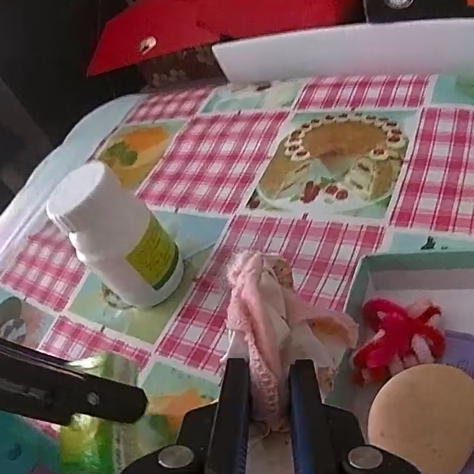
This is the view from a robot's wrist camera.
**Question:** If the picture were gradually cropped from its left side, which of the red-and-white yarn toy or the white bottle at (117, 236) would survive longer?
**Answer:** The red-and-white yarn toy.

**Question:** If a visual-servo error is the red-and-white yarn toy's pixel position minus the white bottle at (117, 236)'s, does the x part of that error point left or right?
**Answer:** Right.

**Question:** Scanning the photo from top to bottom, which of the red-and-white yarn toy or the white bottle at (117, 236) would you reach last?
**Answer:** The red-and-white yarn toy.

